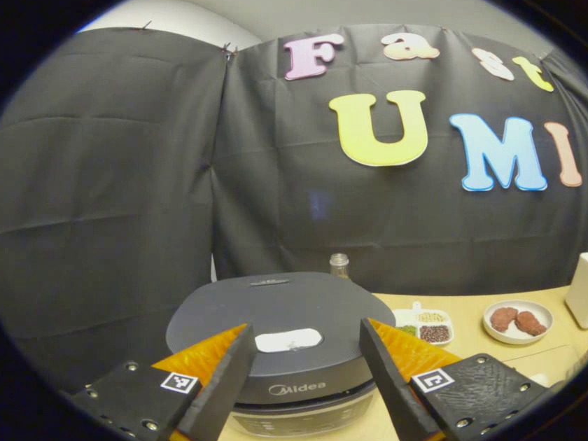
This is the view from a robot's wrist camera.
Please report the distance between the lens and the spot at pixel column 471, row 108. Use cm. Answer: 50.8
How far off is the spot at pixel column 243, row 373 from the spot at pixel column 325, row 267 in cm? Answer: 68.1
Looking at this photo, is the spot at pixel column 325, row 267 or the spot at pixel column 243, row 373 farther from where the picture was taken? Answer: spot at pixel column 325, row 267
Depth reading at the spot at pixel column 174, row 304 in cm? Answer: 66.6
Could you estimate how far the spot at pixel column 308, row 74 is from the camera in cm? Answer: 76.0
how far the spot at pixel column 174, row 304 from the spot at pixel column 471, row 108
Use cm. Answer: 134.3
Who's closer to the camera, the spot at pixel column 309, row 68 or the spot at pixel column 463, row 105? Answer: spot at pixel column 463, row 105
